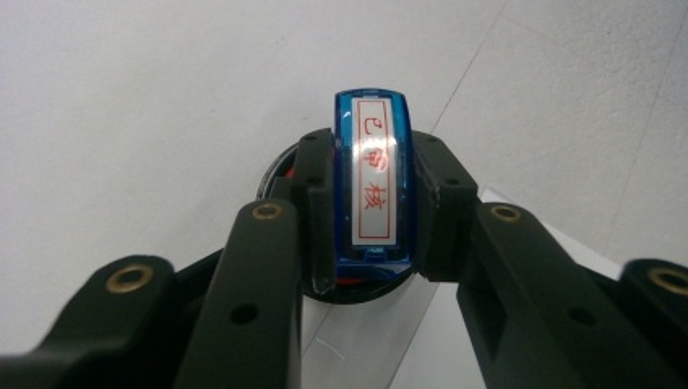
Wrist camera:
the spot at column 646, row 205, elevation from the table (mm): 0
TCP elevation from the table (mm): 44
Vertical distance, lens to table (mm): 144
